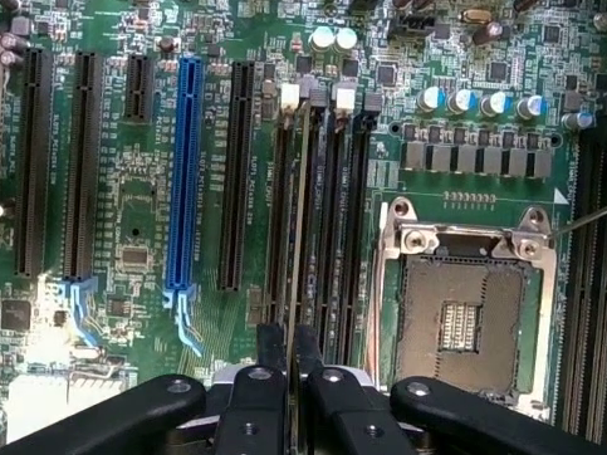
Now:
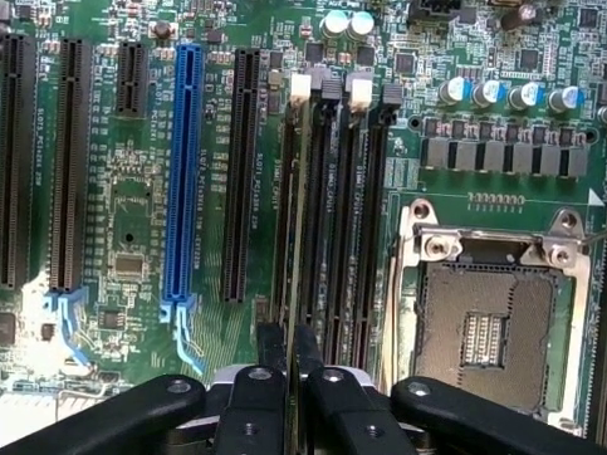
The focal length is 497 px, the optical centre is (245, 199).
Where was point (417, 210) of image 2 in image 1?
[398, 207]
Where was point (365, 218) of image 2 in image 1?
[350, 214]
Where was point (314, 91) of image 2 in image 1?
[303, 99]
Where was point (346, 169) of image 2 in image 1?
[332, 170]
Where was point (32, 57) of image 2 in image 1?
[48, 68]
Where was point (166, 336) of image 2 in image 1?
[168, 322]
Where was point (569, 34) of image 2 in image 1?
[535, 48]
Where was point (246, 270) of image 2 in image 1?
[242, 262]
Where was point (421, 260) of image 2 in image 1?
[401, 253]
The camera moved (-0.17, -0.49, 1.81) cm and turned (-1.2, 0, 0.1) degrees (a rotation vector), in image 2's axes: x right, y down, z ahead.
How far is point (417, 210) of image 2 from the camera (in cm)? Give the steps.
Match in image 1: (398, 207)
Lens distortion: small
Without the rotation = (398, 207) rotated by (1.2, 0, -0.1) degrees = (398, 196)
Shift in x = 398 - 417 = -19 px
Pixels from centre = 398 - 245 = 153 px
Depth = (focal length × move right - pixels from centre × move ahead) / shift = (497 × (-0.17) - 153 × 1.81) / (-19) = (-84.49 - 276.93) / (-19) = -361.42 / (-19) = 19.0 cm
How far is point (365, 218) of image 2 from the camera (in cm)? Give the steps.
Match in image 1: (350, 214)
Lens distortion: small
Without the rotation = (350, 214) rotated by (1.2, 0, -0.1) degrees = (350, 203)
Shift in x = 350 - 365 = -15 px
Pixels from centre = 350 - 245 = 105 px
Depth = (focal length × move right - pixels from centre × move ahead) / shift = (497 × (-0.17) - 105 × 1.81) / (-15) = (-84.49 - 190.05) / (-15) = -274.54 / (-15) = 18.3 cm
